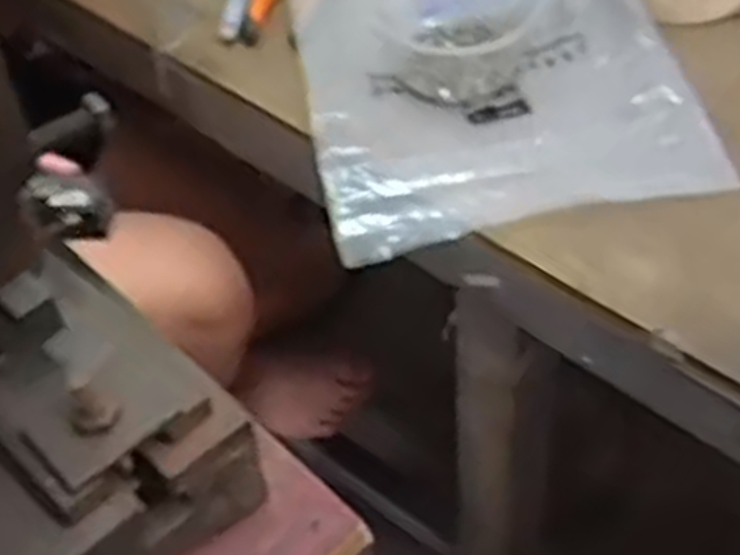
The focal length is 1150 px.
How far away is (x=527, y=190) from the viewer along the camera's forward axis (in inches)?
26.83

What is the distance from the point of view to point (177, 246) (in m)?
0.85

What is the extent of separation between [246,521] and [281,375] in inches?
24.22

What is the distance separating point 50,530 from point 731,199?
16.26 inches

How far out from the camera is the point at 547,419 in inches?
51.74

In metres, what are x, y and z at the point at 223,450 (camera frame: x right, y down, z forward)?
(-0.069, 0.081, 0.554)

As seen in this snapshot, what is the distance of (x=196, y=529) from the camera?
0.57 meters

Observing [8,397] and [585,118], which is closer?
[8,397]

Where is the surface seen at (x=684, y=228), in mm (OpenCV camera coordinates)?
(183, -29, 662)

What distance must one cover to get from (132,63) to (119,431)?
361 mm

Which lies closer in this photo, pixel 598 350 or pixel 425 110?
pixel 598 350

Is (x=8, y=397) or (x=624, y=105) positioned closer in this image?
(x=8, y=397)

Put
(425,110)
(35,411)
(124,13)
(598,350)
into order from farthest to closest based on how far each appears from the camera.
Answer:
(124,13)
(425,110)
(598,350)
(35,411)

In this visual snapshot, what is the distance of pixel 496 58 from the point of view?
2.422 feet

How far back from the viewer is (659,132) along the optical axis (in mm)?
696

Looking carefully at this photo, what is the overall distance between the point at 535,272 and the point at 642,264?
6.0cm

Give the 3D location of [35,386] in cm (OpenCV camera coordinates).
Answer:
(-15.5, 5.0, 54.2)

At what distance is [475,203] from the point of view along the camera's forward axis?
679 mm

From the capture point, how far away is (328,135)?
2.349 feet

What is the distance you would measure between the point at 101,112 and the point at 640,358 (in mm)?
317

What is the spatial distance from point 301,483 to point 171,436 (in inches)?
3.72

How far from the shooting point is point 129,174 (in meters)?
1.18

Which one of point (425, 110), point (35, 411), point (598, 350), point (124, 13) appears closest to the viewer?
point (35, 411)
